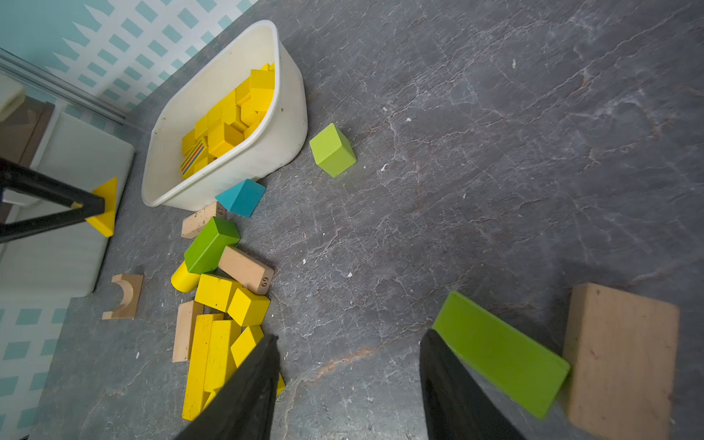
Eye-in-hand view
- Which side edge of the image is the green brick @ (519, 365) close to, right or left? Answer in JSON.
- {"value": "right"}
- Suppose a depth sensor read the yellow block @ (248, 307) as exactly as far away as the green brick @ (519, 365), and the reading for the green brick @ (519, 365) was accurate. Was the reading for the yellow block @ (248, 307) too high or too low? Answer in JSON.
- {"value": "too low"}
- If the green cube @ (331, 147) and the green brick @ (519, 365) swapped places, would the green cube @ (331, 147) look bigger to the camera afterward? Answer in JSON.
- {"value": "yes"}
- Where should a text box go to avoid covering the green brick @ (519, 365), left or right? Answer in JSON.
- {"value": "left"}
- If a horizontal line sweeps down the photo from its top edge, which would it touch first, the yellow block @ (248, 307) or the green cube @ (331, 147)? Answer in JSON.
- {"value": "the green cube"}
